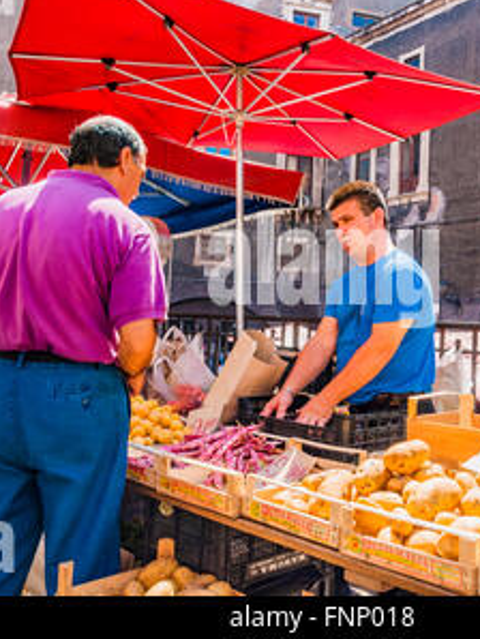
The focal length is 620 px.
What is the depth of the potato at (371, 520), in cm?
182.4
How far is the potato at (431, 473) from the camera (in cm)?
209.4
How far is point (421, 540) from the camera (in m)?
1.706
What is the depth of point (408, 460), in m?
2.113
